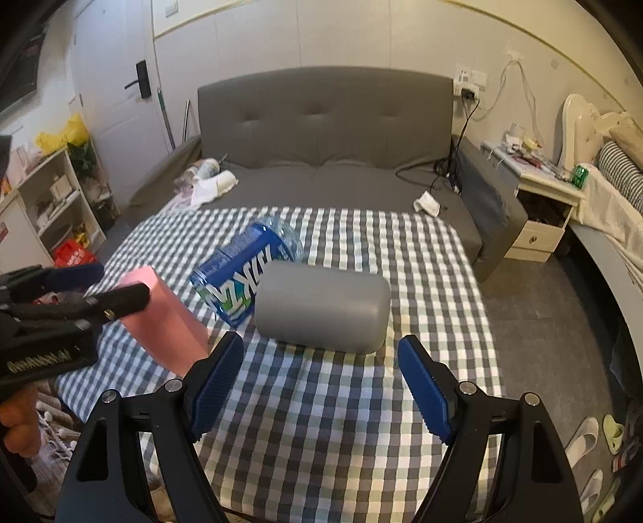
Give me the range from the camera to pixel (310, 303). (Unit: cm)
18.2 centimetres.
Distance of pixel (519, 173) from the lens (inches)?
26.6 inches.
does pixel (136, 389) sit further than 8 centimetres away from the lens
Yes.
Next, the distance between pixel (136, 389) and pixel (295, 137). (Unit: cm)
103.7 centimetres.
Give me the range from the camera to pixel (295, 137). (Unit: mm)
949 millimetres.
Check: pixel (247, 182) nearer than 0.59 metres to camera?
No.
